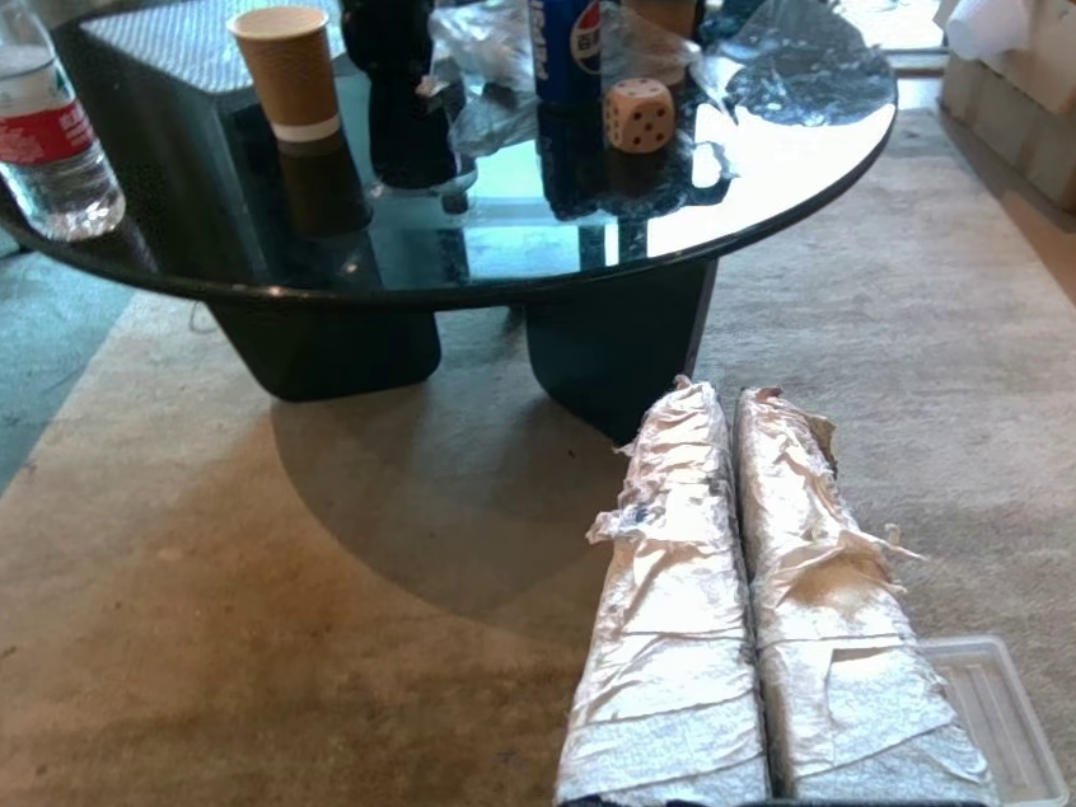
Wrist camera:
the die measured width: 63 millimetres
